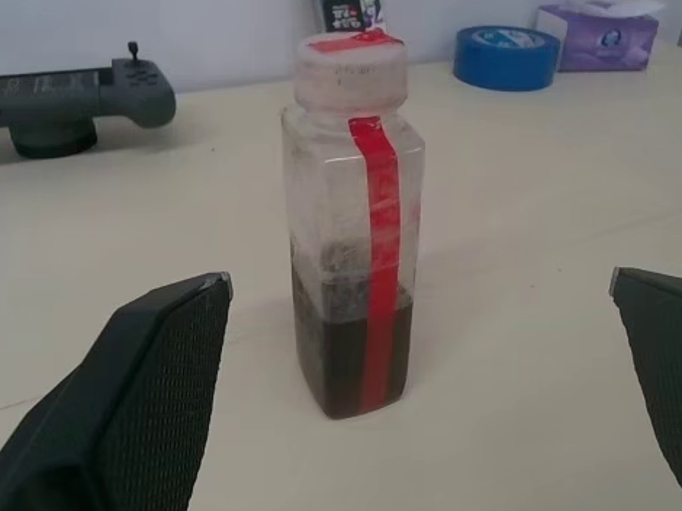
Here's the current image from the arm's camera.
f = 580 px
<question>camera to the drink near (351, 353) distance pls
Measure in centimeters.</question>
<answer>The drink near (351, 353) sits about 23.4 cm away.</answer>
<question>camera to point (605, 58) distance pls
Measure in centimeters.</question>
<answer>About 66.2 cm from the camera.</answer>
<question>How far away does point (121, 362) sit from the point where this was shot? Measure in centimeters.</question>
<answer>Roughly 7.0 cm from the viewpoint.</answer>
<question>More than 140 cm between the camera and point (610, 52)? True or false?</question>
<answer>false</answer>
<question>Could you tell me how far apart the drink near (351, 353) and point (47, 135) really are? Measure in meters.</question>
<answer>Straight line: 0.358 m.</answer>
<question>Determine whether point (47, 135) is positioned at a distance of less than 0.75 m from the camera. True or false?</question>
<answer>true</answer>
